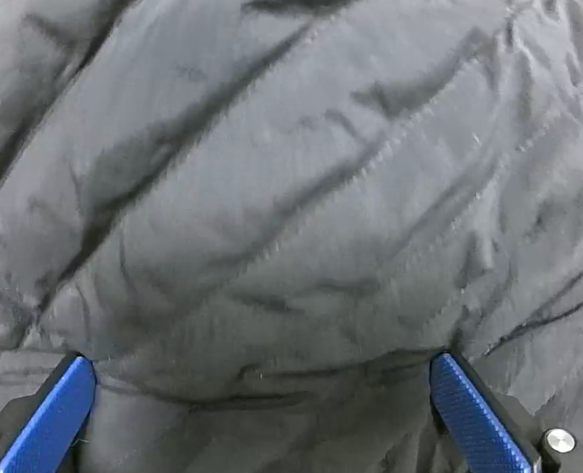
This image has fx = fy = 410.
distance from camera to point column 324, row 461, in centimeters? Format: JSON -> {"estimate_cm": 11.0}
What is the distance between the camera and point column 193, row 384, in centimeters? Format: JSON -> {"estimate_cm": 11.4}
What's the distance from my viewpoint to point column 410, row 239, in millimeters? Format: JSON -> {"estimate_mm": 108}
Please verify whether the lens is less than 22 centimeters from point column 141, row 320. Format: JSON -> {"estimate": true}
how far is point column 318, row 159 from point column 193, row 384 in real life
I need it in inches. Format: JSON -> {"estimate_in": 2.9}
